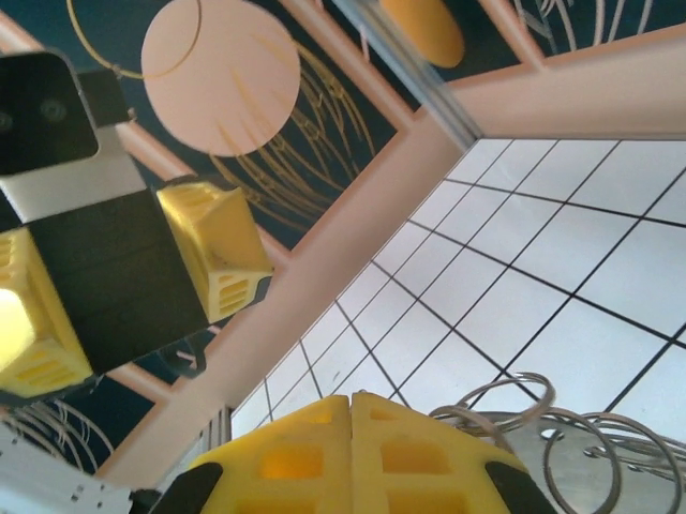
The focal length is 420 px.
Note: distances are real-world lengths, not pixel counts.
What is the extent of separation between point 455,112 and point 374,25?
213 millimetres

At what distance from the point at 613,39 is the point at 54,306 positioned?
529mm

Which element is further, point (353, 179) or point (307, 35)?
point (353, 179)

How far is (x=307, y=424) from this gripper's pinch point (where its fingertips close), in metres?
0.020

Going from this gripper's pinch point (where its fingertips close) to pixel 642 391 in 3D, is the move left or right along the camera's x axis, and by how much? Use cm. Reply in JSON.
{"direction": "right", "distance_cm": 22.1}

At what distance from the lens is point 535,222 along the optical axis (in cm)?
51.8

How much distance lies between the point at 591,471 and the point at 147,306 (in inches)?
11.93

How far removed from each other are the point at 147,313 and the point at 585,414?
0.306 metres

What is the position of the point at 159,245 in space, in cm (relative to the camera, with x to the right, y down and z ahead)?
(-8.1, -0.7, 18.7)

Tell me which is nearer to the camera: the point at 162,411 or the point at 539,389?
the point at 539,389

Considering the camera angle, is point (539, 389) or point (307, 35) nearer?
point (539, 389)

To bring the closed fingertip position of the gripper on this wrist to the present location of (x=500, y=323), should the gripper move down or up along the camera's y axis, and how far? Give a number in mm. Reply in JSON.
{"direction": "down", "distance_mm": 33}

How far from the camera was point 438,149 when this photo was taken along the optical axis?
0.827m

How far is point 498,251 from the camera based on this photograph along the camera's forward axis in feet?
1.757

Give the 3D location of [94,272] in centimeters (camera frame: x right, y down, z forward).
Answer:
(-10.3, 0.5, 17.5)

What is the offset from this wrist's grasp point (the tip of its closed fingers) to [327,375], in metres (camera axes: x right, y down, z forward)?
(-0.025, 0.139, 0.553)

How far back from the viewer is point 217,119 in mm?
715

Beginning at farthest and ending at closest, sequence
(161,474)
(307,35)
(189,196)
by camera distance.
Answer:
1. (161,474)
2. (307,35)
3. (189,196)

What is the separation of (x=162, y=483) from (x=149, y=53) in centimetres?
79.3

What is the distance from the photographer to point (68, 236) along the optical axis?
6.75 inches

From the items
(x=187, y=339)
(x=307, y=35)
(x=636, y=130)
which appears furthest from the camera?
(x=307, y=35)

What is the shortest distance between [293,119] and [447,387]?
1.717 feet

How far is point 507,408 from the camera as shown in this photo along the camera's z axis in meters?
0.386

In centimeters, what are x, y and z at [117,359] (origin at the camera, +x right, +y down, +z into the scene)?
(-9.4, 4.1, 17.6)

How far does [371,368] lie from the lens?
0.575 metres

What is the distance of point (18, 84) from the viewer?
0.513 feet

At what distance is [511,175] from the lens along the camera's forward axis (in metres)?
0.623
